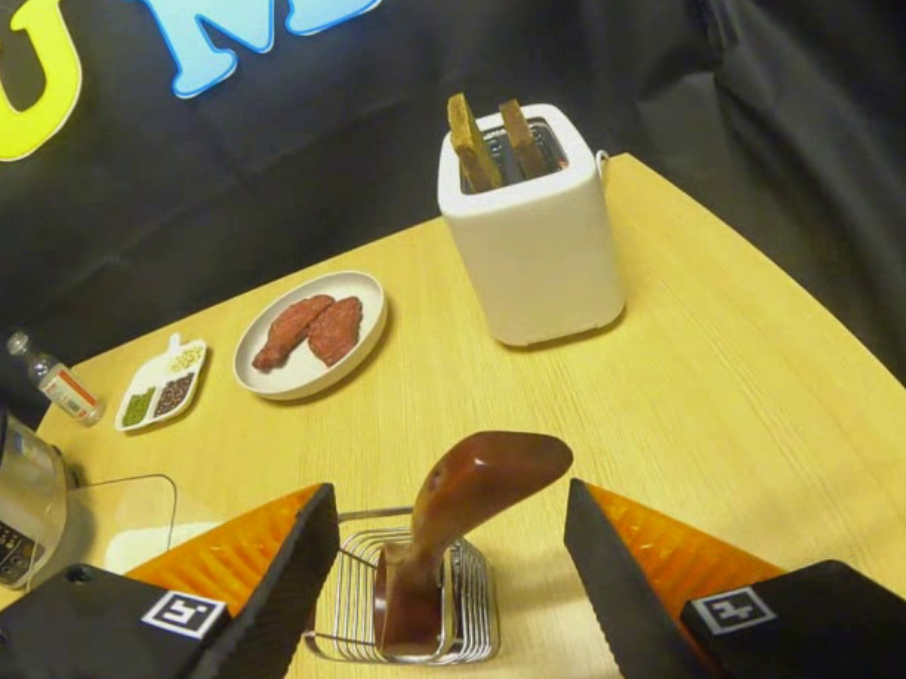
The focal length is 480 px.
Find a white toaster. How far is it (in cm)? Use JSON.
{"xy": [529, 228], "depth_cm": 31.6}
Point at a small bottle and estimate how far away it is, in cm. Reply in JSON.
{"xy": [68, 394], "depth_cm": 51.7}
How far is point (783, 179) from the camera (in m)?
0.60
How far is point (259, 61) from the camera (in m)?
0.57
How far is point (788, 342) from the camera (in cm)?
29.7
